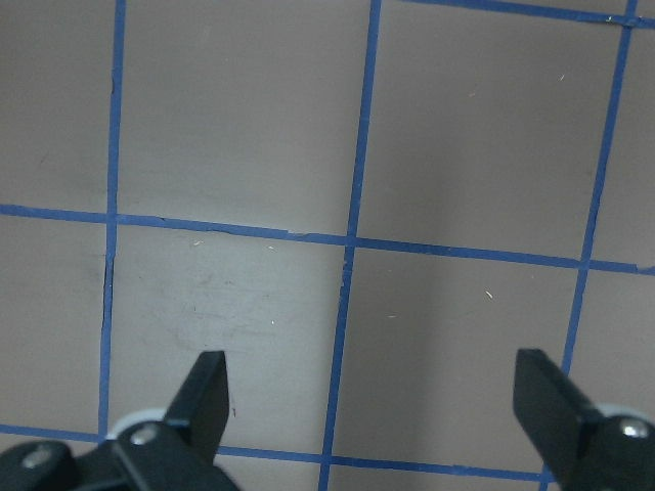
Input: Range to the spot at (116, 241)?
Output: Maybe 48.4 cm.
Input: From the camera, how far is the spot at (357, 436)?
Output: I'd estimate 51.4 cm.
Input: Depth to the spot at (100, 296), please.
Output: The spot at (100, 296) sits about 49.1 cm away.
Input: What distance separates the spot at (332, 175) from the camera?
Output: I'd say 47.6 cm.
